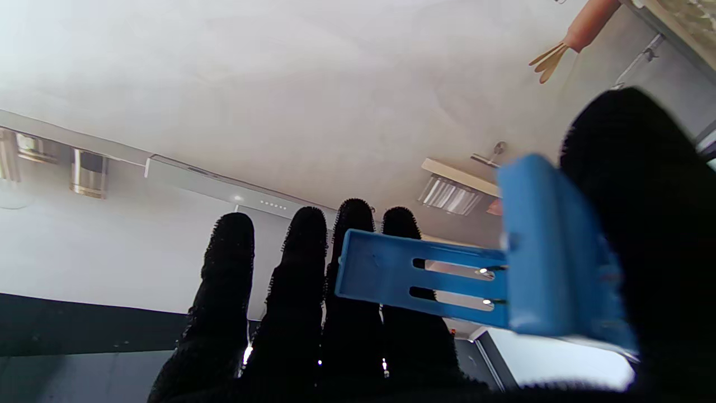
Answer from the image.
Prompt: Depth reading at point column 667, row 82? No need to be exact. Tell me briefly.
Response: The distance between the lens and point column 667, row 82 is 696 mm.

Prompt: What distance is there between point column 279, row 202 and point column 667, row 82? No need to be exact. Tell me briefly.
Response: A string stretched from point column 279, row 202 to point column 667, row 82 would measure 945 mm.

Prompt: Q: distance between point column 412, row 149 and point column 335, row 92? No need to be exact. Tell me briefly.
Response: The straight-line distance between point column 412, row 149 and point column 335, row 92 is 219 mm.

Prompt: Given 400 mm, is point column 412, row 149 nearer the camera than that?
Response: no

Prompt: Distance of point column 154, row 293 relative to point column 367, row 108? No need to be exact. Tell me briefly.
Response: The distance separating point column 367, row 108 and point column 154, row 293 is roughly 773 mm.

